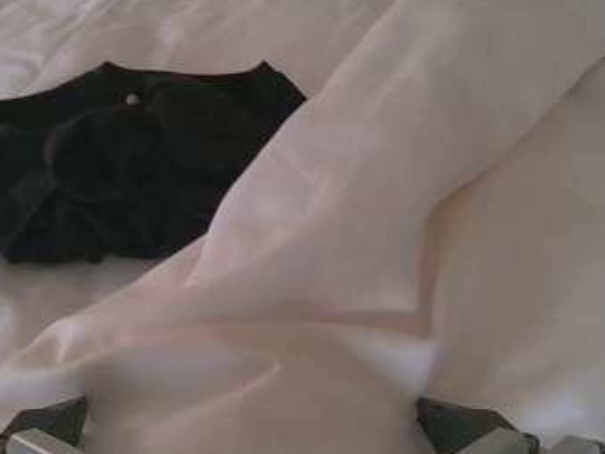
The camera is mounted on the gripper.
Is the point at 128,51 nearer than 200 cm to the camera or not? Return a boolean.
true

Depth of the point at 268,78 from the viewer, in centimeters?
Its depth is about 69.3 cm.

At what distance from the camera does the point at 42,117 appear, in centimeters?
It's roughly 62.7 cm from the lens.

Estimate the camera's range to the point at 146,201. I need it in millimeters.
Looks like 511 mm.

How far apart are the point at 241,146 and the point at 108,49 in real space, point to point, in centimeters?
Around 33.2 cm, point to point.

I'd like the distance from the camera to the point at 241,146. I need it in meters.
0.555 m or so.

